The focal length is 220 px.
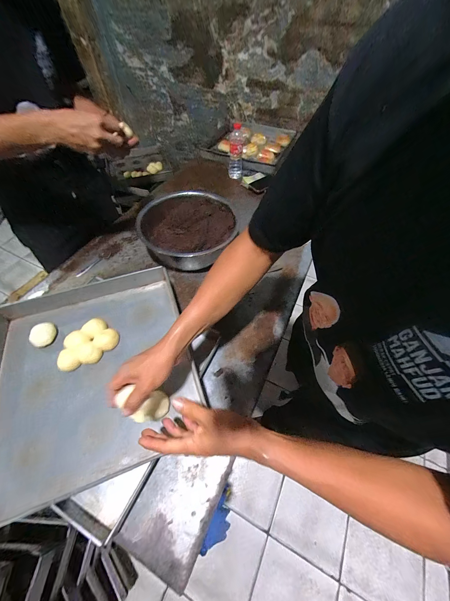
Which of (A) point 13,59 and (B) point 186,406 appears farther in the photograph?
(A) point 13,59

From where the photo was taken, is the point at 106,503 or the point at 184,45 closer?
the point at 106,503

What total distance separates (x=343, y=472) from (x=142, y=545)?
0.41m

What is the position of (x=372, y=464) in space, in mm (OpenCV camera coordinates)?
(182, 202, 274)

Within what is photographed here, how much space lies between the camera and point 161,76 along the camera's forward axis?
1.52 metres

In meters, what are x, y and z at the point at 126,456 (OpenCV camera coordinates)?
(-0.198, 0.313, 0.448)

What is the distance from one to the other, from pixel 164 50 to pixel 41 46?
1.43 metres

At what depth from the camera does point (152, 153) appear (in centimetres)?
196.6

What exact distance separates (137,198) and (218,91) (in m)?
0.92

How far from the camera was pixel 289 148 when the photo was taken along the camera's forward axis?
4.260 ft

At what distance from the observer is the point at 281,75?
1.20 meters

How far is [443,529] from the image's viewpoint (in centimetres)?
22.2

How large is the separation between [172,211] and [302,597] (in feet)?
5.06

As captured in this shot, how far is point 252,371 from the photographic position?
610 mm

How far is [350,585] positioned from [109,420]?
1.17 meters

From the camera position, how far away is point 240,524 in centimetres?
94.9

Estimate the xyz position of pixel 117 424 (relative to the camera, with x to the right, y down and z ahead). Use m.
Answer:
(-0.237, 0.273, 0.489)

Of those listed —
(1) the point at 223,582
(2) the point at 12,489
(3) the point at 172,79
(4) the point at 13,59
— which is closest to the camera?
(2) the point at 12,489

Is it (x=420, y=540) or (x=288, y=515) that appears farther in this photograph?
(x=288, y=515)

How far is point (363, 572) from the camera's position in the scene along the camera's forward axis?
2.875ft

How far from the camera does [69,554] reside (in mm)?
584

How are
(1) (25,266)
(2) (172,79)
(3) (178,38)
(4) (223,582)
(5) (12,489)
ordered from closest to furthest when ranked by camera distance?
1. (5) (12,489)
2. (4) (223,582)
3. (3) (178,38)
4. (2) (172,79)
5. (1) (25,266)

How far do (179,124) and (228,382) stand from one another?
198.4 centimetres
